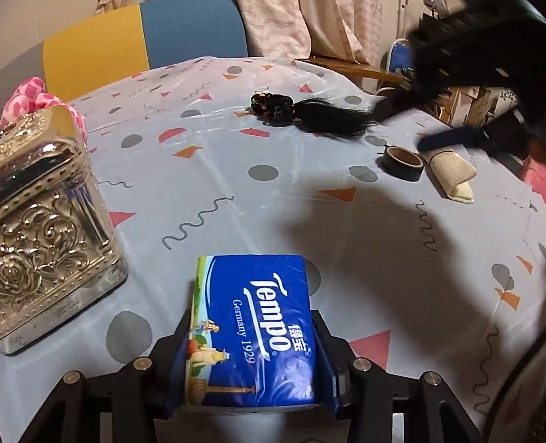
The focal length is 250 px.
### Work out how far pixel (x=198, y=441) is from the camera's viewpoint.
Around 7.1 centimeters

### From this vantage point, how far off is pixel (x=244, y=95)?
Around 40.4 centimeters

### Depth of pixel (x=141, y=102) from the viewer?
Around 42.4 centimeters

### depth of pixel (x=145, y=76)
Around 57.0 centimeters

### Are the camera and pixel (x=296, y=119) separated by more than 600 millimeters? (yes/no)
No

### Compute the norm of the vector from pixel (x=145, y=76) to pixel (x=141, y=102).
Around 25.4 centimeters

